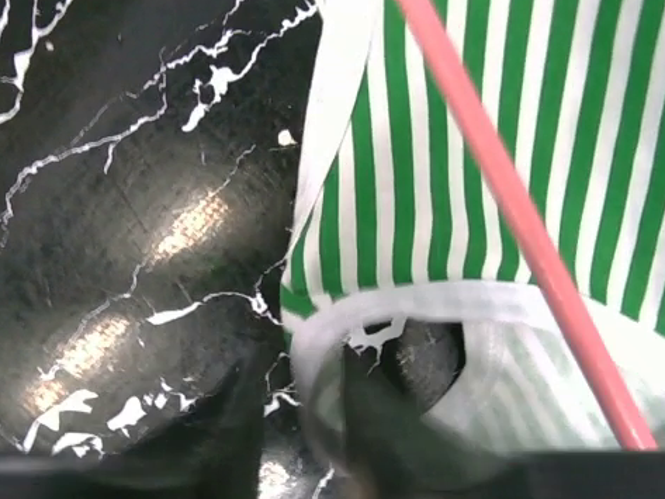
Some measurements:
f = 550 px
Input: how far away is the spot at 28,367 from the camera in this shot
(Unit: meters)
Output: Measured from the camera, the spot at 28,367 is 0.19m away.
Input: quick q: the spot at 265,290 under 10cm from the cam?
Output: no
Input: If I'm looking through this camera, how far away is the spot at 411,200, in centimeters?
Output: The spot at 411,200 lies at roughly 16cm from the camera.
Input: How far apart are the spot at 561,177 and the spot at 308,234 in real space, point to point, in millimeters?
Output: The distance separating the spot at 561,177 and the spot at 308,234 is roughly 76mm.
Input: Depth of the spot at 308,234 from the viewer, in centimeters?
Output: Along the camera's viewing axis, the spot at 308,234 is 18cm out.
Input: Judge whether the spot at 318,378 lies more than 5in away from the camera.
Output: yes
